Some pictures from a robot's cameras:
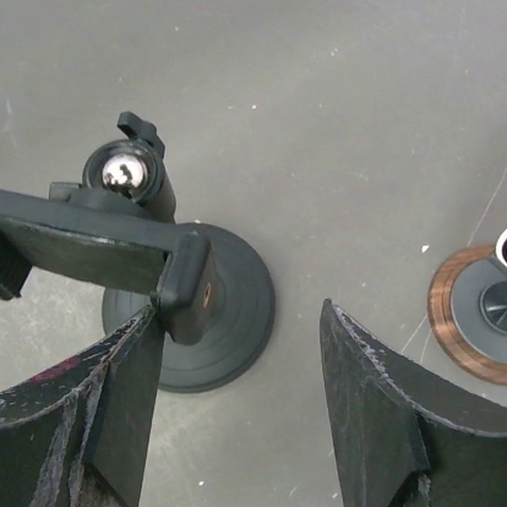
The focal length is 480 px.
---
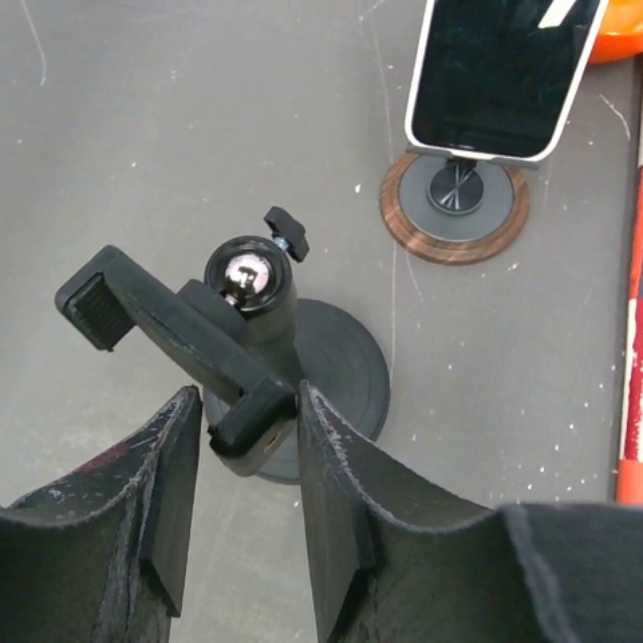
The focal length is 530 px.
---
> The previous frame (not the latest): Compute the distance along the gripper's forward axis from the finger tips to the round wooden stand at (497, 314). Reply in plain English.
The round wooden stand at (497, 314): 0.083 meters.
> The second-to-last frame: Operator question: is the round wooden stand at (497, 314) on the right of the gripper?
yes
